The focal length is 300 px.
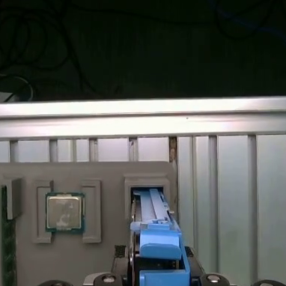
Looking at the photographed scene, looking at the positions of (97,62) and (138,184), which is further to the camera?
(97,62)

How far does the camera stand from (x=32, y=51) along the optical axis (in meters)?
1.116

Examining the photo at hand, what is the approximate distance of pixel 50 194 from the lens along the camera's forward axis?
0.910ft

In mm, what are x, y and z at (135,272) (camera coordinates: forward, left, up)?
(129, 3, -57)

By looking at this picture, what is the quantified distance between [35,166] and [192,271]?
0.687 feet

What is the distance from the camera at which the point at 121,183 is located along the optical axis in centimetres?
29.0

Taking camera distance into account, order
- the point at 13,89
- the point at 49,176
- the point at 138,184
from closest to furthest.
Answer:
the point at 138,184 → the point at 49,176 → the point at 13,89

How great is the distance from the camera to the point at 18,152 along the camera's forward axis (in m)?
0.296

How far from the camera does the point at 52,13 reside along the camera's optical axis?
1115 mm

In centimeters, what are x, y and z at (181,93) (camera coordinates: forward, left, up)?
(112.4, -14.2, 18.5)

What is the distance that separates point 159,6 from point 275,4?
0.445 metres

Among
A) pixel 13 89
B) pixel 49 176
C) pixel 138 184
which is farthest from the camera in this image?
pixel 13 89

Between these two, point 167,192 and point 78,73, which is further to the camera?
point 78,73

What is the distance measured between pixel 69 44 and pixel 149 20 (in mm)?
316

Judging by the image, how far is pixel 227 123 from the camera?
0.300 m

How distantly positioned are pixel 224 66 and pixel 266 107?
0.889 metres

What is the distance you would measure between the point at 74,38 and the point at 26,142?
0.922m

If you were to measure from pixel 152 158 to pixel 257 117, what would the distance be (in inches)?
4.48

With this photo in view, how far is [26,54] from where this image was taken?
1117 mm

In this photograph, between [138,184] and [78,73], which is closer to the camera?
[138,184]

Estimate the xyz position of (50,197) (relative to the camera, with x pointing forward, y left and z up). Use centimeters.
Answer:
(27.7, 8.7, -5.1)

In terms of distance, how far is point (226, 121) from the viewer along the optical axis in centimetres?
30.0

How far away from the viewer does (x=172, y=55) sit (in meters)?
1.123
